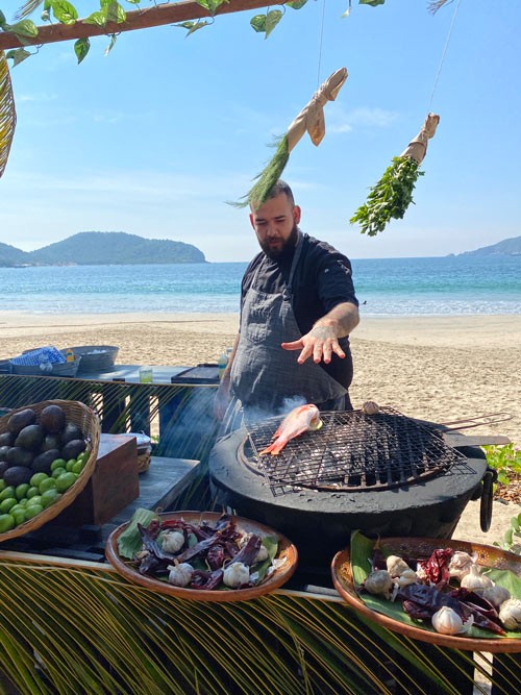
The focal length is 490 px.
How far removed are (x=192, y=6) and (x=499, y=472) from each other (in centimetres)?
488

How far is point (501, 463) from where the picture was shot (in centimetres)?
508

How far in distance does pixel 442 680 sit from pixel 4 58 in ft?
9.08

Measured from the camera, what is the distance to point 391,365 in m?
11.8

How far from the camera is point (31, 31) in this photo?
5.55 ft

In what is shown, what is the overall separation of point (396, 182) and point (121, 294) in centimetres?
4425

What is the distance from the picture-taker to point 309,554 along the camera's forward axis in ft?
6.76

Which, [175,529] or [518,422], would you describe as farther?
[518,422]

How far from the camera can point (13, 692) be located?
238cm

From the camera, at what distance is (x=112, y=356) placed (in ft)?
19.6

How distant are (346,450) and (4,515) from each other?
1.48 meters

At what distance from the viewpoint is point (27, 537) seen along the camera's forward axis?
7.25ft

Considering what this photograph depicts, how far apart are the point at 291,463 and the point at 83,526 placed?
986 mm

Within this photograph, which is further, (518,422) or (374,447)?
(518,422)

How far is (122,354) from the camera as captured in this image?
1281 cm

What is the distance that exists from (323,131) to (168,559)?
6.48 feet

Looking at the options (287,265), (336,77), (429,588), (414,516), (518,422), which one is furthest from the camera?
(518,422)

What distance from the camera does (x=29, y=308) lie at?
106 ft

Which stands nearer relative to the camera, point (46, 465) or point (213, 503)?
point (46, 465)

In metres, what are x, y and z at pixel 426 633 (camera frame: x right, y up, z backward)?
(0.48, -0.82, -1.40)

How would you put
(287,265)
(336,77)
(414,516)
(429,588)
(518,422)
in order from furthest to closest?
(518,422) > (287,265) > (336,77) > (414,516) > (429,588)

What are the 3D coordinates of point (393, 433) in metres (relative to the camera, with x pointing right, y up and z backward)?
(0.68, -0.44, -2.48)

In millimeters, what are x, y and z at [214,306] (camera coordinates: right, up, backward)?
(-3170, 2778, -33250)
